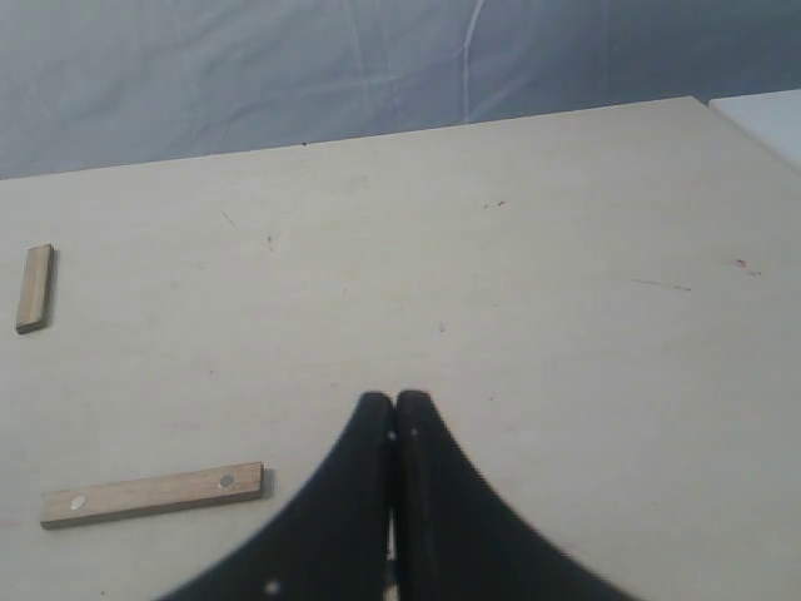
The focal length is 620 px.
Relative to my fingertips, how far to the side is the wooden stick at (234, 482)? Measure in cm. left: 8.3 cm
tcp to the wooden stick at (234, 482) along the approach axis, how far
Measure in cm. 16.6 cm
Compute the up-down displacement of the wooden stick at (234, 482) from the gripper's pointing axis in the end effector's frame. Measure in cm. down: 14.2 cm
